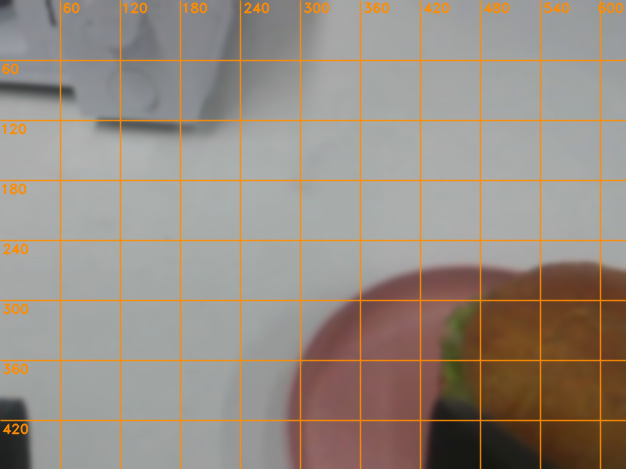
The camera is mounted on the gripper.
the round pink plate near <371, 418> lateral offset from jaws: right: 79 mm
